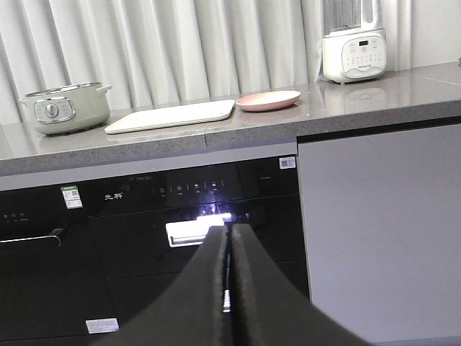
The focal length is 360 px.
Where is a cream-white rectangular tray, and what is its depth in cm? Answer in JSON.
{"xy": [148, 122], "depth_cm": 109.5}
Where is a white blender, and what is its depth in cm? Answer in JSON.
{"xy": [354, 35], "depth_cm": 120.3}
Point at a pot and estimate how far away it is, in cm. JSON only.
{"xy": [68, 108], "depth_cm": 110.0}
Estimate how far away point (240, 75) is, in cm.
148.5
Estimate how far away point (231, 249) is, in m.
0.102
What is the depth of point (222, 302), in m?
0.078
